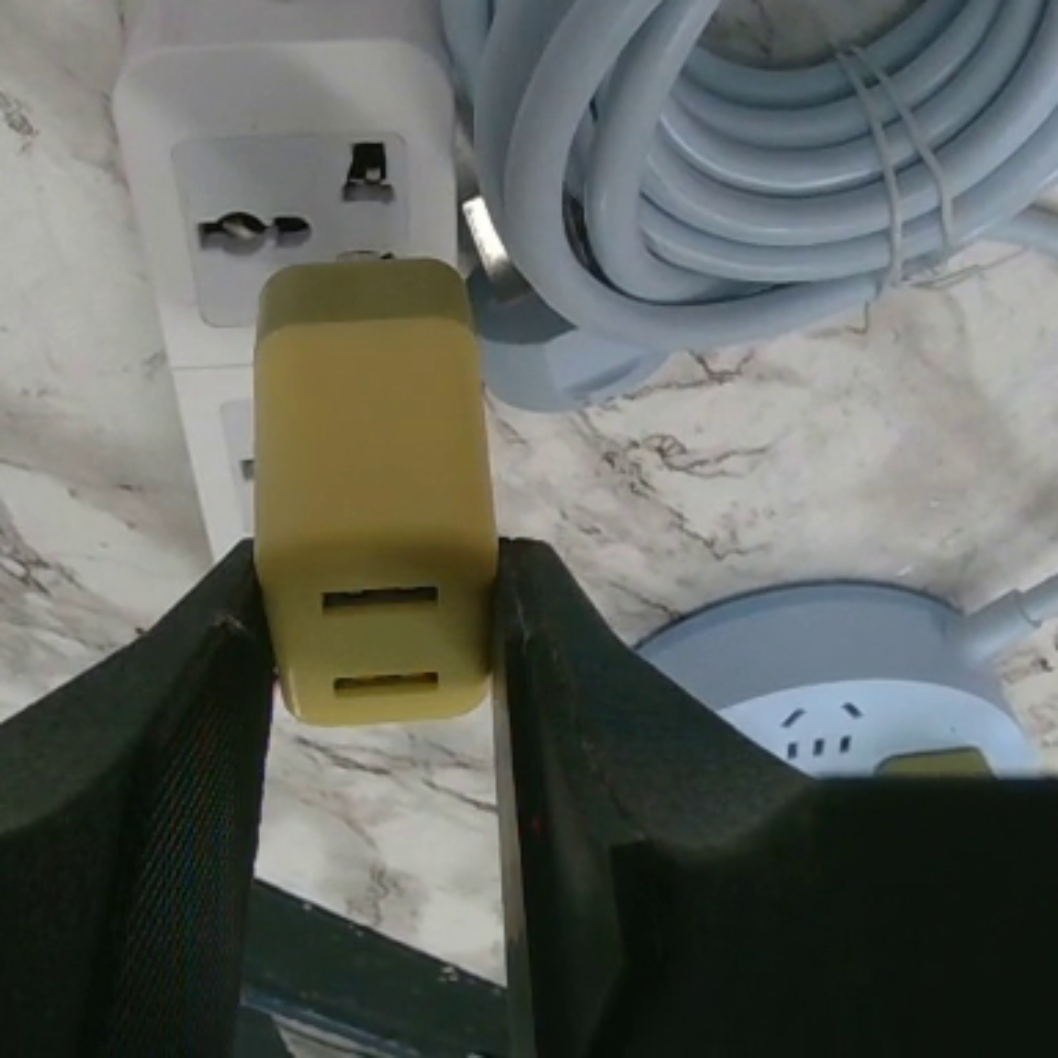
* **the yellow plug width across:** 0.025 m
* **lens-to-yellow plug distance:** 0.129 m
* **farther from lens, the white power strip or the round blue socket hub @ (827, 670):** the round blue socket hub
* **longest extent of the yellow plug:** 0.054 m
